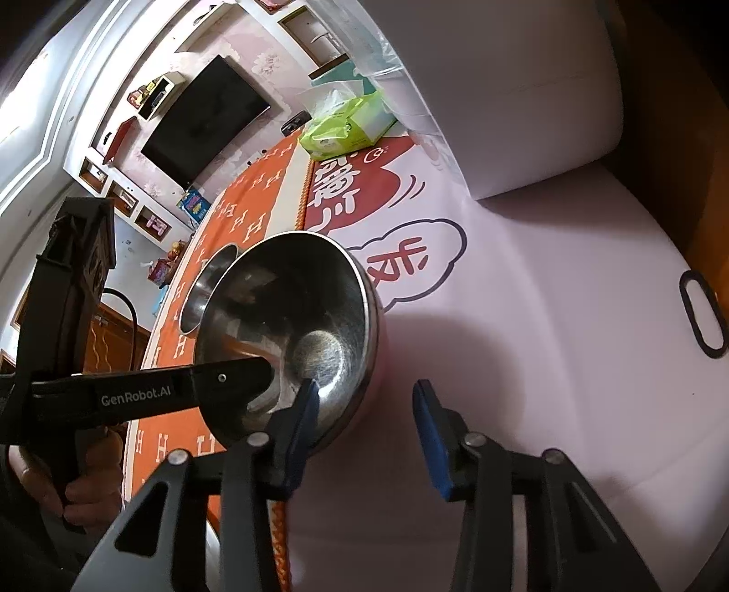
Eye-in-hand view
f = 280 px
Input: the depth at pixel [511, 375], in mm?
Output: ~124 mm
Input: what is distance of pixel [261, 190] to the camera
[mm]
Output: ~535 mm
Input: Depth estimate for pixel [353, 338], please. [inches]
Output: ~6.3 in
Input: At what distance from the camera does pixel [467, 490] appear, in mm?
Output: ~62 mm
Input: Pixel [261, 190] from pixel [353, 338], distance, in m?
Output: ~0.519 m
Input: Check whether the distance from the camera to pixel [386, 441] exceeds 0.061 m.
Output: yes
